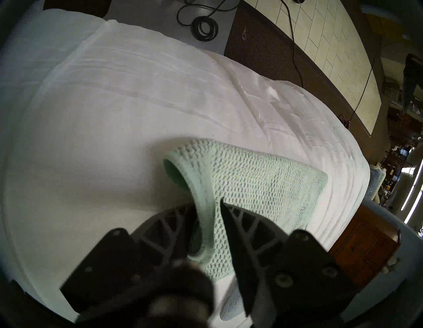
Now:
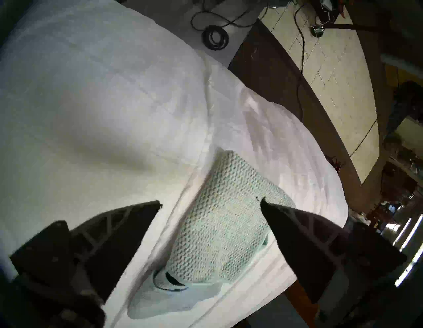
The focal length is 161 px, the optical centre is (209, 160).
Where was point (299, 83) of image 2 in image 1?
[293, 51]
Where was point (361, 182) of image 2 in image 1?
[370, 133]
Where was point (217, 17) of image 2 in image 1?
[201, 7]
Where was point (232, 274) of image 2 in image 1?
hidden
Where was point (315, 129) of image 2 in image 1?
[317, 92]
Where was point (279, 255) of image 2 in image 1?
[326, 225]
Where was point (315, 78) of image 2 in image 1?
[307, 42]
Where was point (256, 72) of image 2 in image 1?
[250, 51]
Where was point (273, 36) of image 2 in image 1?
[259, 12]
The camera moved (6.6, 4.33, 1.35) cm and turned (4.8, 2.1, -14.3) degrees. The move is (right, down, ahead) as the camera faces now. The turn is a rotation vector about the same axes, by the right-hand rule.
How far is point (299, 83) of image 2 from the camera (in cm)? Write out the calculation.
Same point in image 1: (293, 51)
Lens distortion: too large to triangulate
Depth ≈ 109.3 cm
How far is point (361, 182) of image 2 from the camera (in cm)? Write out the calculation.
Same point in image 1: (370, 133)
Lens distortion: too large to triangulate
Depth ≈ 324.8 cm
